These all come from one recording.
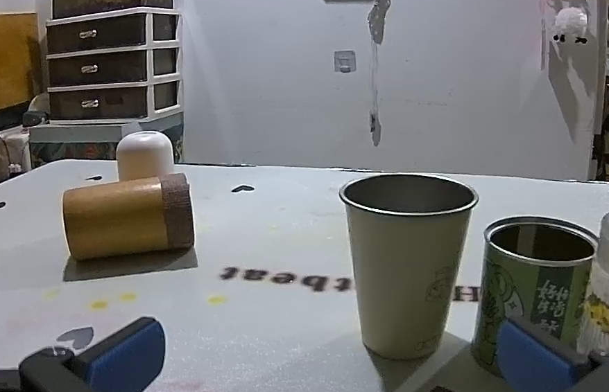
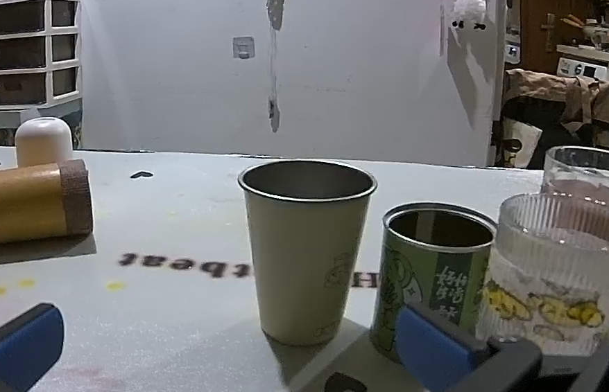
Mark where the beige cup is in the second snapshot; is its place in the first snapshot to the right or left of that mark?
Right.
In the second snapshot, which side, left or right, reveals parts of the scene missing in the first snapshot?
Right.
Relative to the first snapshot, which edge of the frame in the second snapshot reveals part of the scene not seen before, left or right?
Right.
